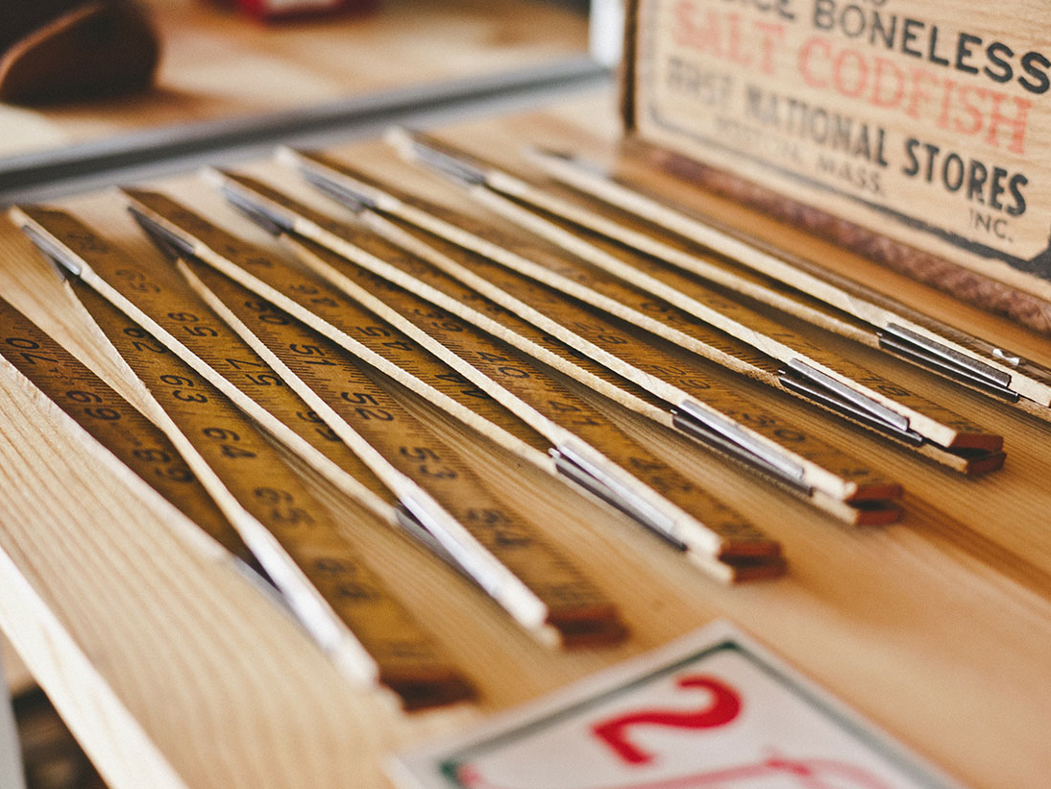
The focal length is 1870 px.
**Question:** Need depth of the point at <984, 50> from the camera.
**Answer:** 40.9 centimetres

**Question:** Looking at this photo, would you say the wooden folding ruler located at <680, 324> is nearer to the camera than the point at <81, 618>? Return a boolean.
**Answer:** false

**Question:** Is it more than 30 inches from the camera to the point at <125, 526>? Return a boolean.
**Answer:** false

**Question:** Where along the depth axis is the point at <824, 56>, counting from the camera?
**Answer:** 44.9 centimetres

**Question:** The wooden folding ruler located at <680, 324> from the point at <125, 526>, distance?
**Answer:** 12.7 centimetres

